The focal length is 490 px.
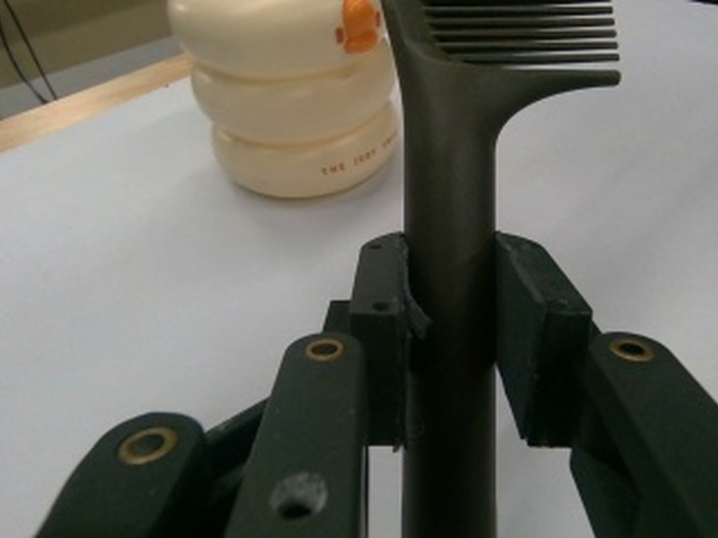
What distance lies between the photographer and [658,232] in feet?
0.722

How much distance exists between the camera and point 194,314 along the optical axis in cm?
21.3

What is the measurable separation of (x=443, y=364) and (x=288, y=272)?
0.473ft

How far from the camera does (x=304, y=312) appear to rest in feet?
0.680

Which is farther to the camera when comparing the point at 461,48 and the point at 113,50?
the point at 113,50

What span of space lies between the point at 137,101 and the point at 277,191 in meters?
0.179

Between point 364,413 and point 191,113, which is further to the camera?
point 191,113

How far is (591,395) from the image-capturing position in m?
0.067

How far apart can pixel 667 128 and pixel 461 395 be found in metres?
0.278

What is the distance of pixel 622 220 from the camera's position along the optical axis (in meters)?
0.227

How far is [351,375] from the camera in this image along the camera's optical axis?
0.067m

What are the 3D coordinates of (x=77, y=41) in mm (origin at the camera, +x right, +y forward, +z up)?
(-721, 1312, 587)

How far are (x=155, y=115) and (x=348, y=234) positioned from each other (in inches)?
7.55

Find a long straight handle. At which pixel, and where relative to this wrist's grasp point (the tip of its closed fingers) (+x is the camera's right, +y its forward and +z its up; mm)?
(447, 279), offset (-3, -21, 0)

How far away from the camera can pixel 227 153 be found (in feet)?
0.839

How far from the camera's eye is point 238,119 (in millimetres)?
231

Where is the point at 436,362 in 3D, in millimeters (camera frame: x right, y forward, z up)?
(15, 91, -17)

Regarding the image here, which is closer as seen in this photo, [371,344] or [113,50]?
[371,344]
